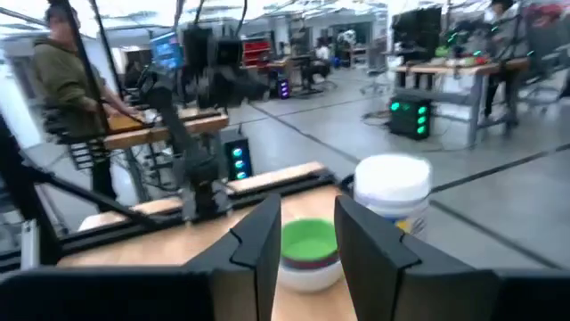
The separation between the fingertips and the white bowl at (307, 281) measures 407 millimeters.
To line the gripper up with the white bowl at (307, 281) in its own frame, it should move 27 millimeters right and 295 millimeters down.
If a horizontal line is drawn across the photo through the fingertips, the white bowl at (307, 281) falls below it.
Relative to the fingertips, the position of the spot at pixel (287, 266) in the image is lower.
